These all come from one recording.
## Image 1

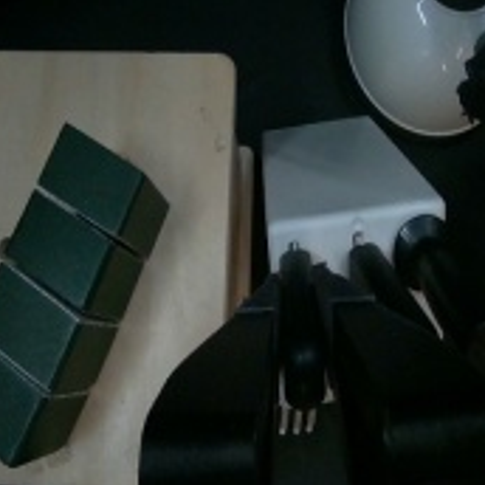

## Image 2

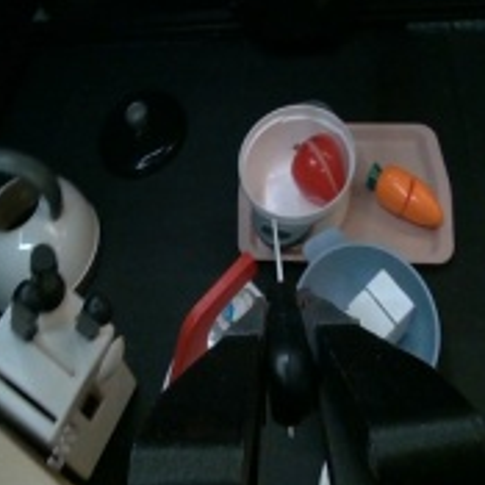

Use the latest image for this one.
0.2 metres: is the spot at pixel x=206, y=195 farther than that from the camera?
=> Yes
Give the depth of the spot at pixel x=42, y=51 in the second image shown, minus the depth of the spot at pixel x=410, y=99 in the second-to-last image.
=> 0.41 metres
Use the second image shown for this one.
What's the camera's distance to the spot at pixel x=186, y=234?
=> 0.48 metres
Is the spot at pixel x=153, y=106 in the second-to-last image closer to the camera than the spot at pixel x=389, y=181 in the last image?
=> Yes
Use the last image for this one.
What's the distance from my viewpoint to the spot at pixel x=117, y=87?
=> 0.61 metres
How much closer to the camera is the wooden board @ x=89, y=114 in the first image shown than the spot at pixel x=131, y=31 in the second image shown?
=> 0.46 metres
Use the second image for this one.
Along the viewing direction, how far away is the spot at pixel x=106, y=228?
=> 0.50 metres
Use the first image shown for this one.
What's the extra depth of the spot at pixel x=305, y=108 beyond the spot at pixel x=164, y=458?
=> 0.24 metres
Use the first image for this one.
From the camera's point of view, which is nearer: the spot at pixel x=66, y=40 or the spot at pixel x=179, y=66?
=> The spot at pixel x=179, y=66
